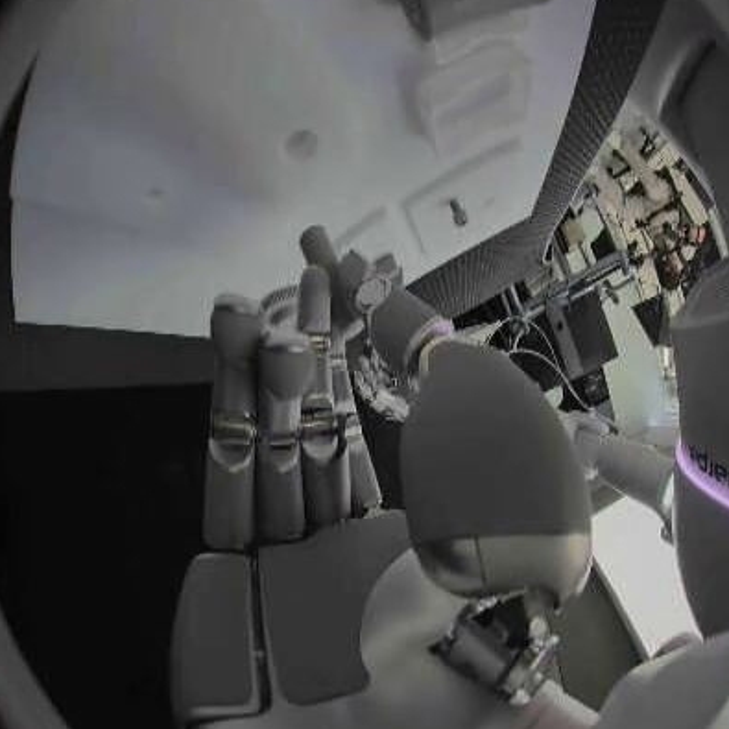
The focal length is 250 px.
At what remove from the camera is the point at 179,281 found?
14.9 centimetres

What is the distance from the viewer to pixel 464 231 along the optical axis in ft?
0.857

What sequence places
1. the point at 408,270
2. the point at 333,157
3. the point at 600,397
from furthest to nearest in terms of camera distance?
the point at 600,397 > the point at 408,270 > the point at 333,157

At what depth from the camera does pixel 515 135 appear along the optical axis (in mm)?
139

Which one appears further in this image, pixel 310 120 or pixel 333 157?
pixel 333 157

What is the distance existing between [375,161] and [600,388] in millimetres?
3946

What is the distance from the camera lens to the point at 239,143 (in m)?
0.089

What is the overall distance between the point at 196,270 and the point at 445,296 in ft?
1.424

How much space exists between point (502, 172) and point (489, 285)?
385 millimetres

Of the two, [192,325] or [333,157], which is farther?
[192,325]

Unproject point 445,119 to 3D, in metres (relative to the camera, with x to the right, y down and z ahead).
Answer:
(0.048, -0.125, 0.121)

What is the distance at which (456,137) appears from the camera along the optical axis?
13.5 cm

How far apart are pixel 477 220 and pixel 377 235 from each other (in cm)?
12.6

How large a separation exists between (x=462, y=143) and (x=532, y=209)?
0.201m

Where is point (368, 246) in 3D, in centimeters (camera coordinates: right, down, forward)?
(0.3, -8.9, 22.2)

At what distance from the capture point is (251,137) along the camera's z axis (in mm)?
90

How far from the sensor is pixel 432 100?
108mm

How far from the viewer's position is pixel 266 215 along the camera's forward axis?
0.138 metres

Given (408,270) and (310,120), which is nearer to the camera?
(310,120)

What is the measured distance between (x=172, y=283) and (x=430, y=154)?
199 mm

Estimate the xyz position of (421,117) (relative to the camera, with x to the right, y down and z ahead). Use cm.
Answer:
(3.2, -12.0, 11.8)

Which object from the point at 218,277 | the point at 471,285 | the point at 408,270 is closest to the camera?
the point at 218,277

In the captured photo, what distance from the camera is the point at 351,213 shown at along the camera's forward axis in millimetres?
178
